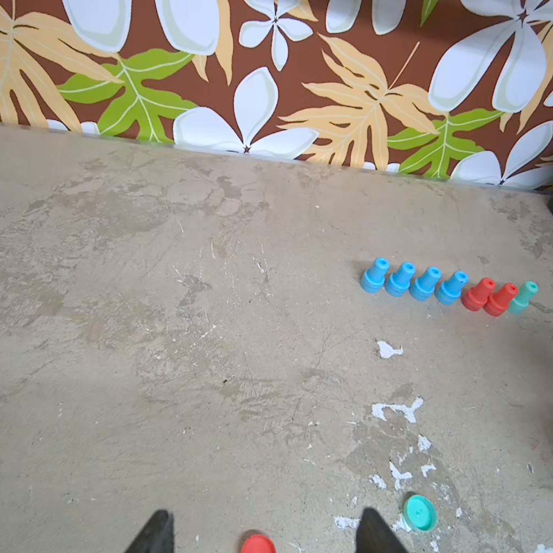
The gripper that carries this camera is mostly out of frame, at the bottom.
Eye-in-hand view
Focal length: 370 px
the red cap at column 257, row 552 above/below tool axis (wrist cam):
Down 17.7 cm.
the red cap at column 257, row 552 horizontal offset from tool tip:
Left 0.9 cm.
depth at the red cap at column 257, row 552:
27.2 cm.
